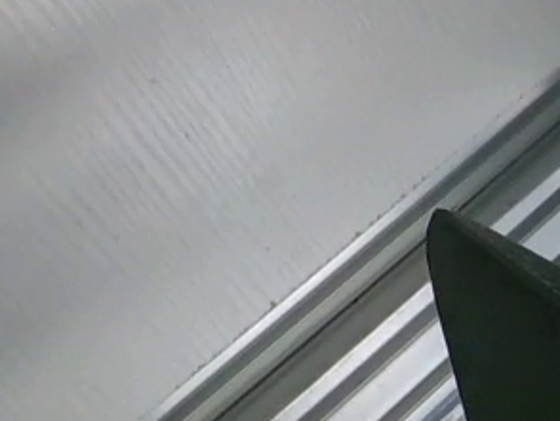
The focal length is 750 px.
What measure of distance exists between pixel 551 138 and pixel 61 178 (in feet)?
0.726

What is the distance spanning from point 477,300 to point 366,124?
0.580 ft

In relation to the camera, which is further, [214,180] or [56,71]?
[214,180]

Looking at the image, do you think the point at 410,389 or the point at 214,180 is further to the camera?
the point at 410,389

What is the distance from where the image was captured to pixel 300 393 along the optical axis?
12.64 inches

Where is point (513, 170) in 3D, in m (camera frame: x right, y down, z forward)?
(0.101, -0.018, 0.342)

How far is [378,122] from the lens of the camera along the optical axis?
0.299 m

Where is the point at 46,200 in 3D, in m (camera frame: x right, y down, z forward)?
(-0.081, -0.003, 0.247)

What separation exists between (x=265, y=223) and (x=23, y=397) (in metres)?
0.108

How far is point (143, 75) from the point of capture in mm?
250

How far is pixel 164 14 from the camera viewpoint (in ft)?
0.810

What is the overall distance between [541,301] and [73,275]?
190 mm

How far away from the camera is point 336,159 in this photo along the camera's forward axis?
29.5cm

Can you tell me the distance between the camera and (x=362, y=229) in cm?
31.1

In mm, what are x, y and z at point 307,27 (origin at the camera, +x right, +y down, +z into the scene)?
(8, -67, 272)

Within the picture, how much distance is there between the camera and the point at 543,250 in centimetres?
36.1

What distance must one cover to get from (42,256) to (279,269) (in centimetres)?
9.3

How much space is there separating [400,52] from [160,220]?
0.115 m

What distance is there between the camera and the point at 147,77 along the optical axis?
250 mm

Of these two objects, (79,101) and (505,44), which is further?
(505,44)

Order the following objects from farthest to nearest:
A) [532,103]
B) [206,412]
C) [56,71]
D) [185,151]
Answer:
[532,103] → [206,412] → [185,151] → [56,71]

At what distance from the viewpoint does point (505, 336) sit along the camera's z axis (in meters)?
0.116

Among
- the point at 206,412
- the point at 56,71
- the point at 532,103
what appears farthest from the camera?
the point at 532,103
